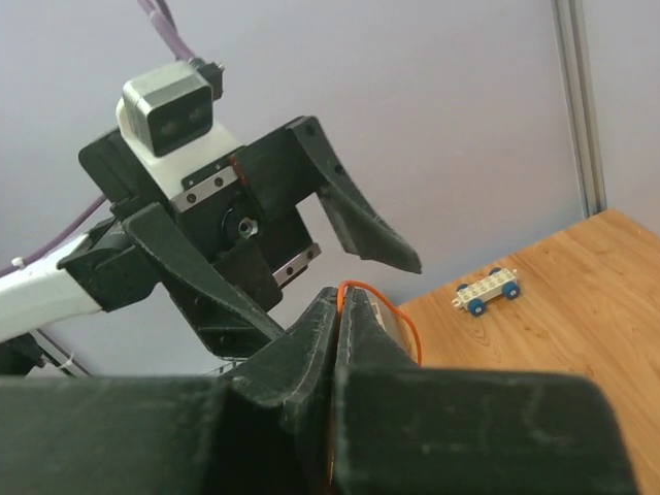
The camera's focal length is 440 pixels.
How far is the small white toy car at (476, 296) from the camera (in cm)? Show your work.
Actual size ≈ 11.2 cm
Edge pixels: (455, 307), (516, 278)
Size in the image = √((516 − 455)² + (307 − 278)²) = 68 px
Distance = focal length × actual size ÷ size in the image = 440 × 11.2 ÷ 68 = 72.5 cm
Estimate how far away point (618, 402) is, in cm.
53.9
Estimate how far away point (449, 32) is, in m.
0.659
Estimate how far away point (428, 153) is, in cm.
74.8
